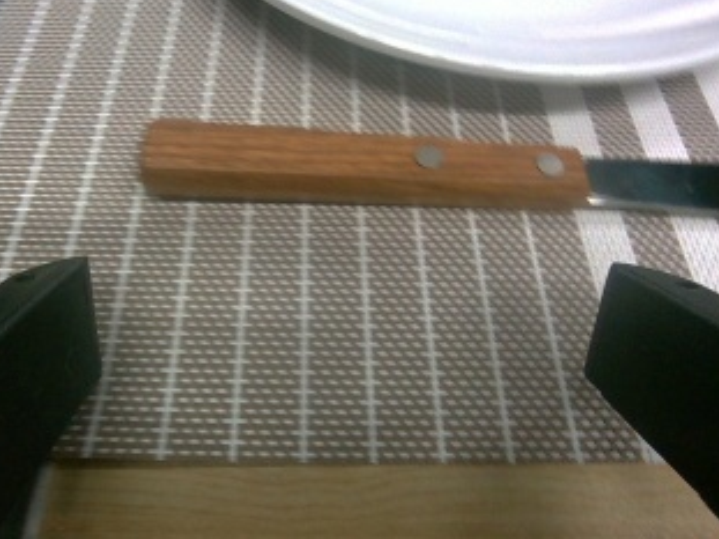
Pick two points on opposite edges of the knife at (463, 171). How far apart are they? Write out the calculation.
Physical size ≈ 1.4 cm
Edge pixels: (462, 205), (464, 143)
Apparent size = √((464 − 462)² + (205 − 143)²) = 62 px
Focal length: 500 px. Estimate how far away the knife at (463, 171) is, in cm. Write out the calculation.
Distance = focal length × physical size ÷ apparent size = 500 × 1.4 ÷ 62 = 11.3 cm
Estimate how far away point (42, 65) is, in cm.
13.3
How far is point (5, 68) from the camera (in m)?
0.132
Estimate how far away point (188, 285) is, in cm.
10.6
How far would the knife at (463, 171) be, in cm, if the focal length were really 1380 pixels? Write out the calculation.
Distance = focal length × physical size ÷ apparent size = 1380 × 1.4 ÷ 62 = 31.2 cm
